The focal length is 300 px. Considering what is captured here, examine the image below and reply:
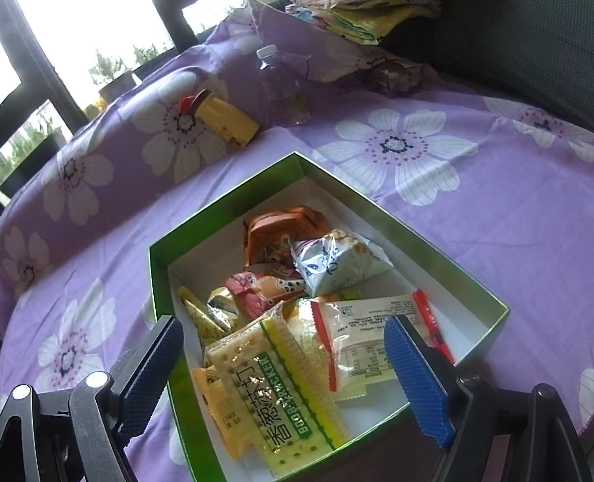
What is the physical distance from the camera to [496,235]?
0.25m

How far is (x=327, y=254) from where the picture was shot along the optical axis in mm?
244

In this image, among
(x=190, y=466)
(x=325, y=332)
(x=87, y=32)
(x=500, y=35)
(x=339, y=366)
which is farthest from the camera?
(x=87, y=32)

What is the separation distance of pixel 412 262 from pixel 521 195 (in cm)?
19.4

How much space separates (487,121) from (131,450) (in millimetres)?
617

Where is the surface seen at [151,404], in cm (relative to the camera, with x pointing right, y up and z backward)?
(-4.8, -5.4, -7.9)

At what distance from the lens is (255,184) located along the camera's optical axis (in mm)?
325

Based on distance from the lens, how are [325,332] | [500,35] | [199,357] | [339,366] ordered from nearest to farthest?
[339,366] → [325,332] → [199,357] → [500,35]

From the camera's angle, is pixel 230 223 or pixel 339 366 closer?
pixel 339 366

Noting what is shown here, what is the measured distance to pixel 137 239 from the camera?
464 millimetres

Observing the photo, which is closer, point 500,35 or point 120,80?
point 500,35

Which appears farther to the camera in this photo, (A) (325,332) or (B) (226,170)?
(B) (226,170)

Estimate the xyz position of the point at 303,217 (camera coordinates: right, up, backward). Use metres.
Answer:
(0.006, 0.023, -0.290)

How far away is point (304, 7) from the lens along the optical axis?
555mm

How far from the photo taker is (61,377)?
0.31 m

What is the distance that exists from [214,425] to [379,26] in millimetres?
666

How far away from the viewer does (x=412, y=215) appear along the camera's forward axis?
0.30m

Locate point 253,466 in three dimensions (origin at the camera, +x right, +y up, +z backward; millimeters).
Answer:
(-30, -168, -173)

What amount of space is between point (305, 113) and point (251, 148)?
0.13 metres

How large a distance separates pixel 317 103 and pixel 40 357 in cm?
72.2

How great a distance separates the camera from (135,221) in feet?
1.69

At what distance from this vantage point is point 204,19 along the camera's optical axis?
972 millimetres

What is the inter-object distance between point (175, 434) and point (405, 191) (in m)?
0.35
